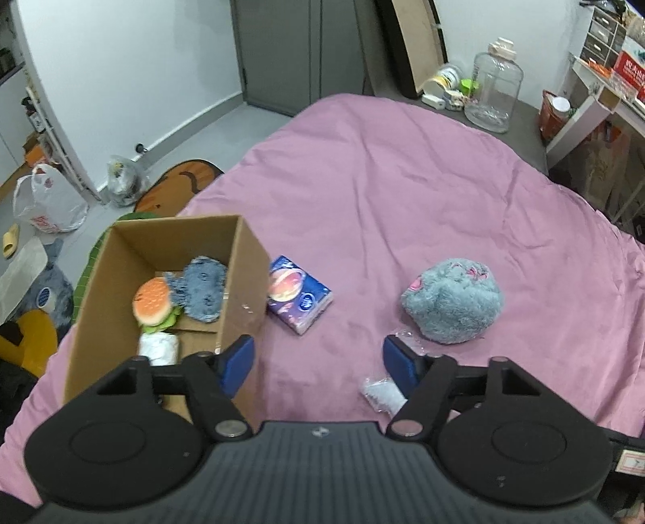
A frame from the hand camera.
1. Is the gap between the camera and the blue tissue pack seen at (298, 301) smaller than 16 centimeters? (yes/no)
No
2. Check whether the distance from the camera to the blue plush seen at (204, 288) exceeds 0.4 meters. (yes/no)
No
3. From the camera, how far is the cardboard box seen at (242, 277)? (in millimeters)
Roughly 227 millimeters
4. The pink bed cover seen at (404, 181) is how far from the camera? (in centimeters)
Roughly 39.7 centimeters
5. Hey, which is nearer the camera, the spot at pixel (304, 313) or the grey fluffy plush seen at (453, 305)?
The grey fluffy plush seen at (453, 305)
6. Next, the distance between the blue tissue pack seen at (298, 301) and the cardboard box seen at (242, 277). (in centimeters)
Roughly 7.9 centimeters
